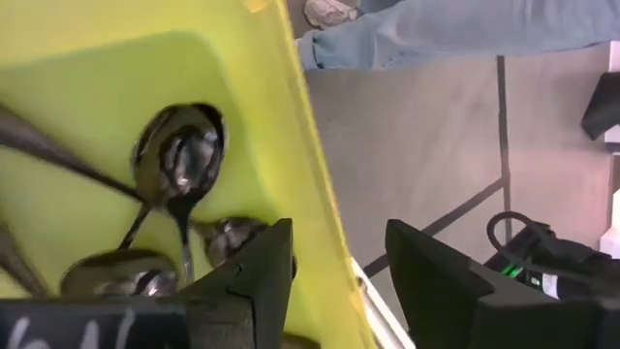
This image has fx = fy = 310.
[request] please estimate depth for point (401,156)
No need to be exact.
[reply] Roughly 140 cm.
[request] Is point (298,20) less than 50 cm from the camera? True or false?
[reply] False
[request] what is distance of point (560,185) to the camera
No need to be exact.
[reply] Estimated at 234 cm.
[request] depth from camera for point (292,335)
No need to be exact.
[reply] Approximately 21 cm.
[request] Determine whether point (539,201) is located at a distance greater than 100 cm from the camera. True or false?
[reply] True
